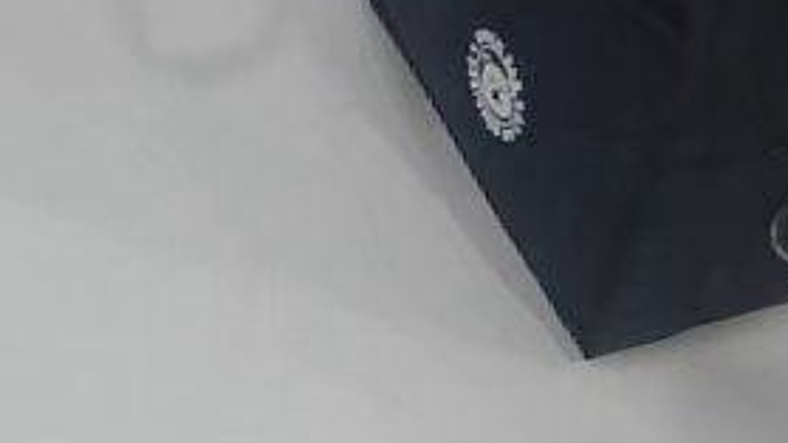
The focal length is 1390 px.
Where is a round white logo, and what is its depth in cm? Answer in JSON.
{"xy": [495, 80], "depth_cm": 42.9}
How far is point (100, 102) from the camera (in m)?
0.524
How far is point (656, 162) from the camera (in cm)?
37.0
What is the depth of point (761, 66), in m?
0.352
